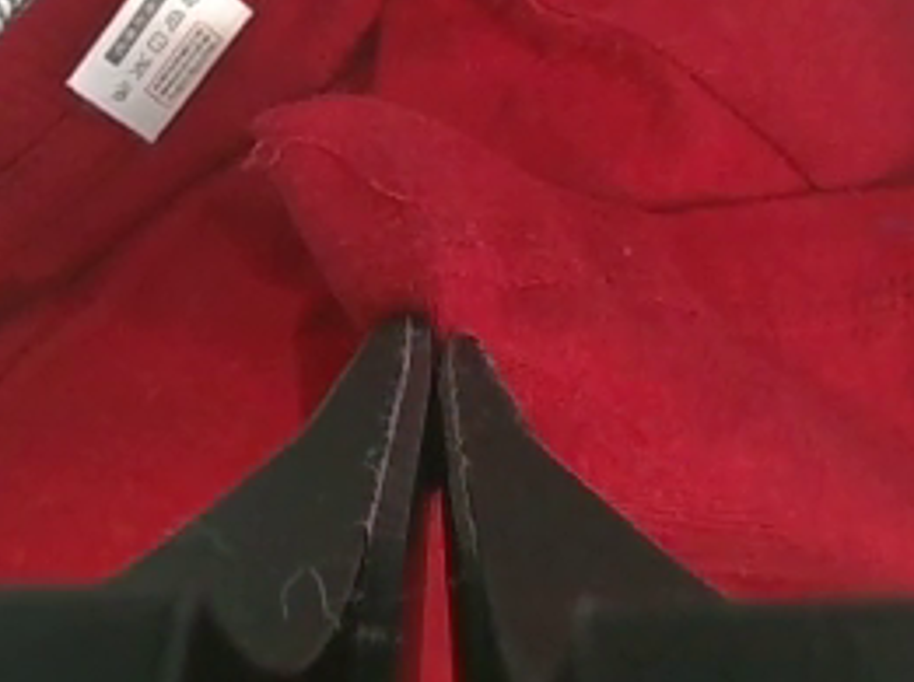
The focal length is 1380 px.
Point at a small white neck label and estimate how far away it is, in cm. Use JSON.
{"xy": [180, 12], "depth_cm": 20.1}
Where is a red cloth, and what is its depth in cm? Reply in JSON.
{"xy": [670, 61], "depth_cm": 23.4}
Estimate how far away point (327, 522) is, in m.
0.09
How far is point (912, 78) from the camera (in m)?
0.25
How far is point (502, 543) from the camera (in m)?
0.09
